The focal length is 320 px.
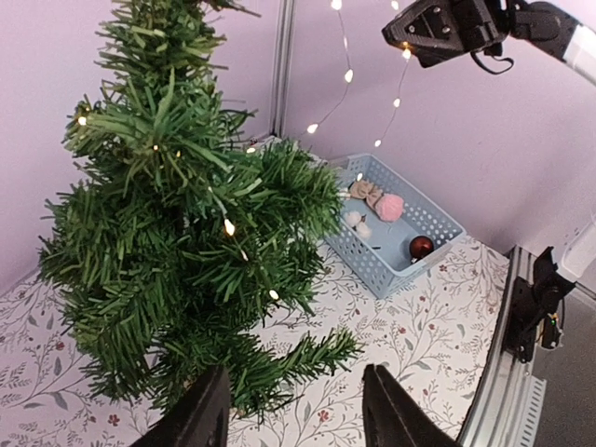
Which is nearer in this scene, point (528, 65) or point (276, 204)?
point (276, 204)

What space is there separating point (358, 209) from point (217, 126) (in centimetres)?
57.8

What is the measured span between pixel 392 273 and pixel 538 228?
460 millimetres

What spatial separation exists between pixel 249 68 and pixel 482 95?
54.3cm

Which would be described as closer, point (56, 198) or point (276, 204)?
point (276, 204)

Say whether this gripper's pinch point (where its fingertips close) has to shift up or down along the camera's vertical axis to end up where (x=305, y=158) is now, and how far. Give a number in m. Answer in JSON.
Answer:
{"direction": "up", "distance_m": 0.086}

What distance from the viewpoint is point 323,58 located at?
2.370 ft

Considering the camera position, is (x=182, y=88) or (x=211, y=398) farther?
(x=182, y=88)

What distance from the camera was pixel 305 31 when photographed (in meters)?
0.706

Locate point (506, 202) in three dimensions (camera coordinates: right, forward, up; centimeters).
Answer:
(48.9, 62.5, 3.9)

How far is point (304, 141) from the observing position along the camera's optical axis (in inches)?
35.24

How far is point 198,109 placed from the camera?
0.108m

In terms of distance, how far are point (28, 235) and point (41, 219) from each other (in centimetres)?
4.0

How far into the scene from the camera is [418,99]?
639mm

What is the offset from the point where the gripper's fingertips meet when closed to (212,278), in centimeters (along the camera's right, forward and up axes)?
(-4.2, 6.0, 2.2)

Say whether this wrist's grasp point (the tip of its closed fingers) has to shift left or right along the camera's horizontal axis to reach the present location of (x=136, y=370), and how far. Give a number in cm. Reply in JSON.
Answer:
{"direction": "left", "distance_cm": 8.5}

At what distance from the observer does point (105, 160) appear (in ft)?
0.429

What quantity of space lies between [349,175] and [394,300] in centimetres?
30.6

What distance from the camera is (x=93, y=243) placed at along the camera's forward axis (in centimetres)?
12.9

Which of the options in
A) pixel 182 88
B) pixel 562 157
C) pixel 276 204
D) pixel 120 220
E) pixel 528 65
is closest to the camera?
pixel 182 88

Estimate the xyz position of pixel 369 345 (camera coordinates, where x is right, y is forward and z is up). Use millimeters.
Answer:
(112, 444, -190)

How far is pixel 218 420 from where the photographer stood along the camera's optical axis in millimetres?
83

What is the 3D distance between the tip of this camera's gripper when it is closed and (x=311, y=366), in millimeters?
168

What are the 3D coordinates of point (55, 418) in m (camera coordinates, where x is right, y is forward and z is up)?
(-0.326, 0.286, -0.271)

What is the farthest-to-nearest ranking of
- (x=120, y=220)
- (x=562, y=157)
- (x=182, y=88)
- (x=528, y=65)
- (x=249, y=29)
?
(x=249, y=29) > (x=562, y=157) > (x=528, y=65) > (x=120, y=220) > (x=182, y=88)

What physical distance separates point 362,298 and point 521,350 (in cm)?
31.2

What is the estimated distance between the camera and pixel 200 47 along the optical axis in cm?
10.4
